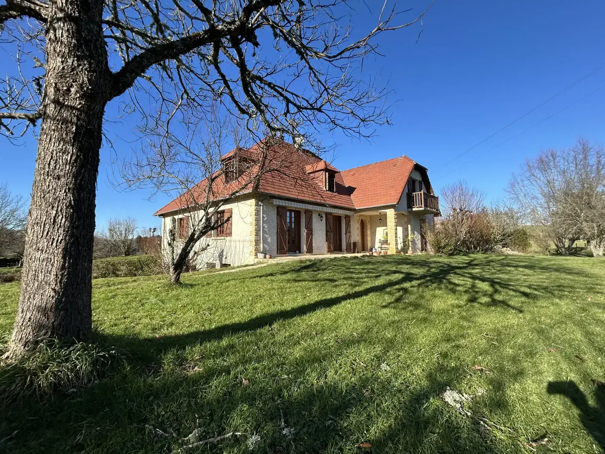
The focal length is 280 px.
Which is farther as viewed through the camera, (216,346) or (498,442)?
(216,346)

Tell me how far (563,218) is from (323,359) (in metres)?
22.1

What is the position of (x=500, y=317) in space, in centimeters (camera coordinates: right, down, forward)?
(312, 143, 460)

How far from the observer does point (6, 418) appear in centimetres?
184

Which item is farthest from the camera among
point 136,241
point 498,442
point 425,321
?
point 136,241

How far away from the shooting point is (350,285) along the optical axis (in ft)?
21.8

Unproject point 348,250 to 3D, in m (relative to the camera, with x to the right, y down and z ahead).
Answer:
(2.95, 1.50, 18.26)

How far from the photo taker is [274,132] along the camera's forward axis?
5679 mm

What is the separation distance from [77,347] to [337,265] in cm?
839

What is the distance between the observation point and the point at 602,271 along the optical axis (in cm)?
1020

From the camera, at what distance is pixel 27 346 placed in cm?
218

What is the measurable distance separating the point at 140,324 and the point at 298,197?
35.2 ft

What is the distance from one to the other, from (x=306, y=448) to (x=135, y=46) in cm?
577

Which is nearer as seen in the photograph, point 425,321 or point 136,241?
point 425,321

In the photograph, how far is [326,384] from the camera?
2511mm

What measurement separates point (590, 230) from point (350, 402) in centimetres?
2227

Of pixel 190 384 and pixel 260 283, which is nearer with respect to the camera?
pixel 190 384

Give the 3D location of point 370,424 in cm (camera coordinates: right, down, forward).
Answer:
(48, 141, 206)

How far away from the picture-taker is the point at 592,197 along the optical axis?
17242 mm

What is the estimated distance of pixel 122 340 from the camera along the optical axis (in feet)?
10.1

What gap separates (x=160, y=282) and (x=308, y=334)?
219 inches

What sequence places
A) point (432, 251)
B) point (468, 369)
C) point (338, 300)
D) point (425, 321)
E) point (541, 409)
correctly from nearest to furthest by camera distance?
1. point (541, 409)
2. point (468, 369)
3. point (425, 321)
4. point (338, 300)
5. point (432, 251)

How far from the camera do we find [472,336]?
3.79 meters
